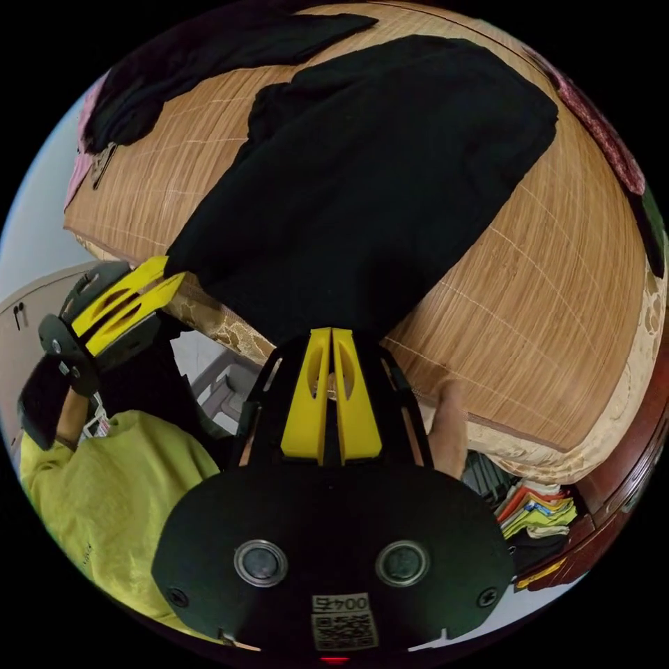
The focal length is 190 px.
<question>How far does pixel 264,208 lie from the point of view of this shot? Roughly is fine.</question>
<answer>Its depth is about 144 mm.</answer>
<question>Pixel 371,238 is how far from the camera? Roughly is fine.</question>
<answer>Pixel 371,238 sits about 151 mm away.</answer>
<question>which one is more distant pixel 389,197 or pixel 256,497</question>
<answer>Pixel 389,197 is further away.</answer>
<question>Depth of pixel 341,229 from the viewer? Roughly is fine.</question>
<answer>Around 151 mm.</answer>
<question>Need depth of pixel 463,327 from the camera. Roughly is fine.</question>
<answer>Its depth is about 176 mm.</answer>
<question>Estimate the camera's range to pixel 396,196. Roughly is fine.</question>
<answer>Approximately 133 mm.</answer>
<question>Calculate the distance from pixel 396,196 to pixel 389,197. Roughly is fine.</question>
<answer>It comes to 6 mm.</answer>
